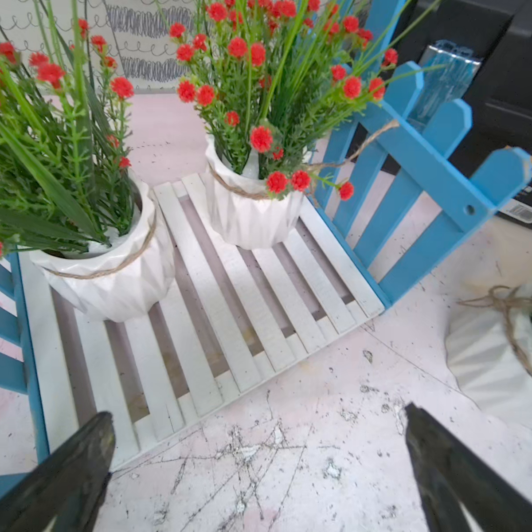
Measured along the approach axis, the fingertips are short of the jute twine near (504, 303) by 12 centimetres.
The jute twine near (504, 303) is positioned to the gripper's right.
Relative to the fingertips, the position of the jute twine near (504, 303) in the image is higher.
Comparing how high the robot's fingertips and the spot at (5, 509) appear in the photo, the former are higher.
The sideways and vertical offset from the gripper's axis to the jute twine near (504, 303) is 18 centimetres right and 4 centimetres down.
